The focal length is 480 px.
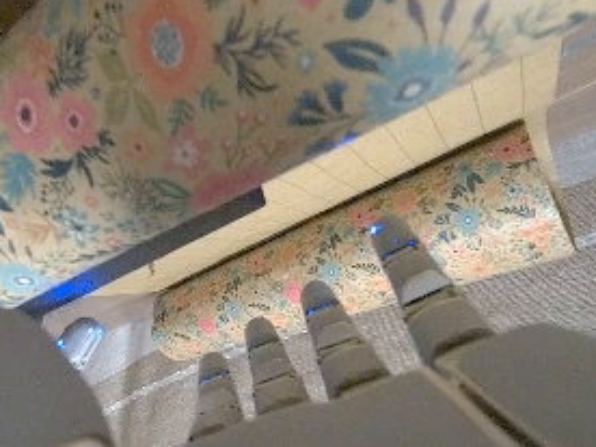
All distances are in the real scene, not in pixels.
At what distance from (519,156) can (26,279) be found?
0.373 m

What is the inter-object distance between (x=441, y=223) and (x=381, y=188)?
0.203ft

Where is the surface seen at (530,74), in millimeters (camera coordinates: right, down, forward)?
(133, -79, 340)

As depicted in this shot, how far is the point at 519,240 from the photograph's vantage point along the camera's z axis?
429 mm

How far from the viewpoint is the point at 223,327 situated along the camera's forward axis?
0.544 m

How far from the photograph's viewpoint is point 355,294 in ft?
1.593

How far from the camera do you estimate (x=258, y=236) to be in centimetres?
50.7

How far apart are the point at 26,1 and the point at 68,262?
0.070 m

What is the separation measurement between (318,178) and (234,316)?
210mm

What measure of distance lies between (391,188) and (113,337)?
2.102 ft

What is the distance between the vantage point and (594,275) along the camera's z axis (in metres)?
0.555

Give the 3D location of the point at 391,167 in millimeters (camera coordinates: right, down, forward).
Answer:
(71, -40, 429)

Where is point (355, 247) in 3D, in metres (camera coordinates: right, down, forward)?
(0.048, 0.022, 0.467)

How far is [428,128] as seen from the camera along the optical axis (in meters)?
0.365

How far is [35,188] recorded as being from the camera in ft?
0.405

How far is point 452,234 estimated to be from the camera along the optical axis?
435mm

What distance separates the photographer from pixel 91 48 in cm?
11.3
